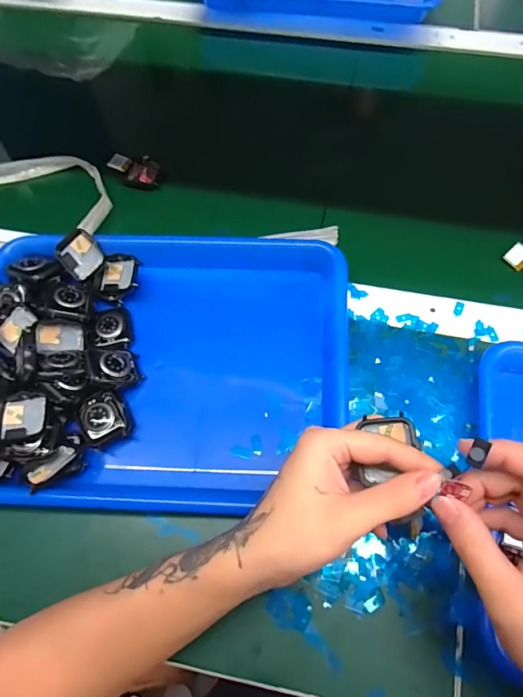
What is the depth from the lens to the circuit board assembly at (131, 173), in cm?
46.7
